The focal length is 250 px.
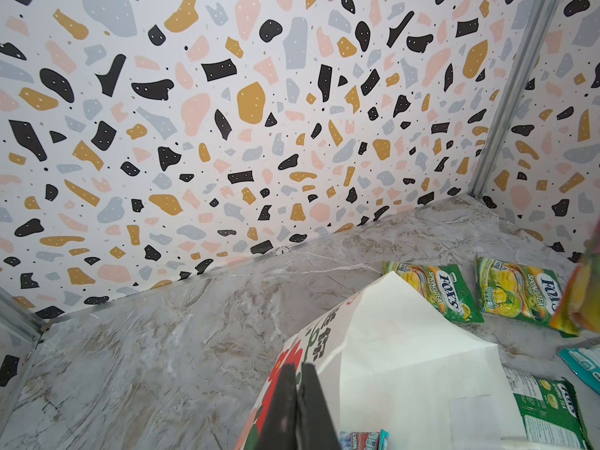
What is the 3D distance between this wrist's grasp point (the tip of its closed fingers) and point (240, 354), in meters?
0.41

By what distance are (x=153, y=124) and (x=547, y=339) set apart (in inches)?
30.19

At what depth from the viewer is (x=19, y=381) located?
465 millimetres

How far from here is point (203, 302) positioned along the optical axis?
0.55 metres

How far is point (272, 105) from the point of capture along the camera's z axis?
49.1 centimetres

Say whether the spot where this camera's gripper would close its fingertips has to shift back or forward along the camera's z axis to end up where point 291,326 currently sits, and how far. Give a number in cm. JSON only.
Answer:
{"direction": "forward", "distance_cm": 39.7}

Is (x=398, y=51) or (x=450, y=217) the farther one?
(x=450, y=217)

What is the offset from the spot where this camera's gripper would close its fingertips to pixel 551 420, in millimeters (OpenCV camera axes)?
(330, 183, 221)

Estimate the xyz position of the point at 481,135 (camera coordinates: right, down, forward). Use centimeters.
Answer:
(49.3, -22.4, 68.9)

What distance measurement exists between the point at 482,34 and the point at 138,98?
67.8 centimetres

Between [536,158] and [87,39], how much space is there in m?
0.92

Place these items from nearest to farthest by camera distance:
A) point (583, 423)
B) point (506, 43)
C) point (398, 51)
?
point (583, 423)
point (398, 51)
point (506, 43)

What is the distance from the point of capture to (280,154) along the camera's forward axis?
0.55m

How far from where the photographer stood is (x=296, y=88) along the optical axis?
490mm

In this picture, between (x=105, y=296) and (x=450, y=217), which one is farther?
(x=450, y=217)

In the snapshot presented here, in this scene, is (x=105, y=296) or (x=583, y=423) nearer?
(x=583, y=423)

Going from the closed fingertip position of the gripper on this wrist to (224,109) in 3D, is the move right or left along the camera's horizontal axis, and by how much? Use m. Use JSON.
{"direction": "left", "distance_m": 0.138}

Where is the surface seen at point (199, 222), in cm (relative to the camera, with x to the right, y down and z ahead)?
(-22.7, -0.2, 57.1)

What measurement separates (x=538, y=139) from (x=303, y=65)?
58.8 centimetres

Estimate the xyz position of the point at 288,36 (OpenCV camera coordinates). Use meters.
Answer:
(-0.020, -0.298, 0.442)

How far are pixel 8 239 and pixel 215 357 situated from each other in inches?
16.98

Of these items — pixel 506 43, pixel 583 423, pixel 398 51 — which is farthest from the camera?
pixel 506 43

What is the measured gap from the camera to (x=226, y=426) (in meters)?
0.37

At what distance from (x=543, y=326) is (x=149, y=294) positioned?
797 mm

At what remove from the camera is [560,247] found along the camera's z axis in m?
0.61

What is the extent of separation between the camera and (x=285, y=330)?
0.48m

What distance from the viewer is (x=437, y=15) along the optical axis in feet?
1.63
